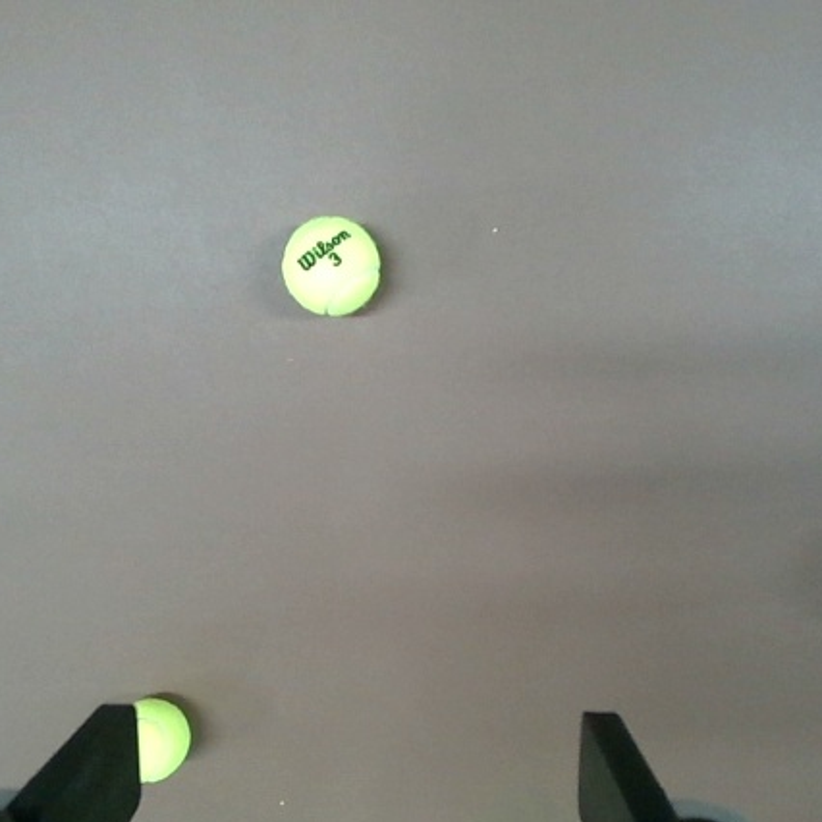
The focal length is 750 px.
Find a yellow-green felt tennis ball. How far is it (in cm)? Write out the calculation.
Position in the image: (163, 728)
Edge pixels: (160, 698), (167, 777)
Span in the image = √((167 − 160)² + (777 − 698)²) = 79 px
Actual span ≈ 6.4 cm
Depth = focal length × actual span / span in the image = 750 × 6.4 / 79 = 60.8 cm
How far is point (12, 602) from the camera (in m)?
0.634
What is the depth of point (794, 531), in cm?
61.1
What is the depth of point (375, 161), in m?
0.546
